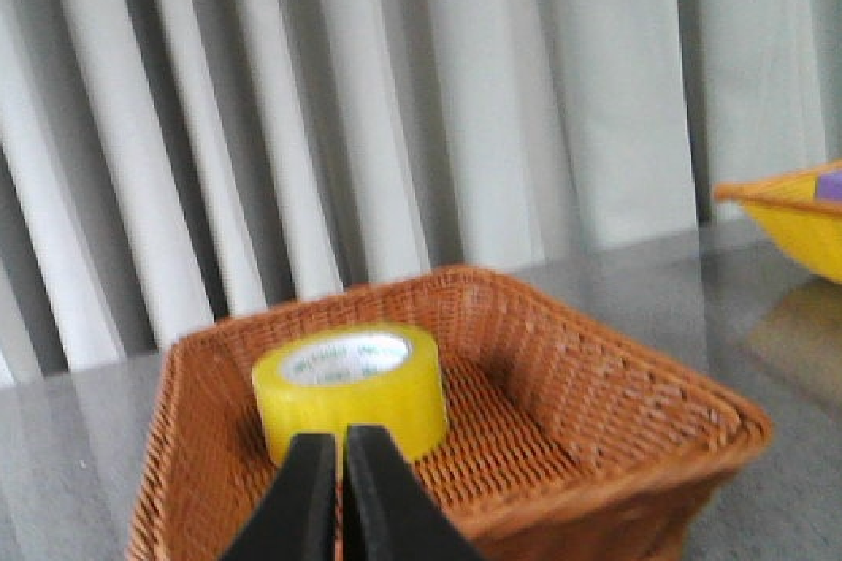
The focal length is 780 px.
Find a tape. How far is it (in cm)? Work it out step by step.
Location: (297, 382)
Opposite edges: (256, 395), (441, 391)
Size in the image = √((441 − 256)² + (395 − 391)²) = 185 px
True size ≈ 10.5 cm
Depth = focal length × true size ÷ size in the image = 780 × 10.5 ÷ 185 = 44.3 cm
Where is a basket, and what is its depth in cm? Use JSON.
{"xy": [582, 454], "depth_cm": 39.1}
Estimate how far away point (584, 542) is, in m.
0.29
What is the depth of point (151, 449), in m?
0.38
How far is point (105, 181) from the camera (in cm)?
77.4
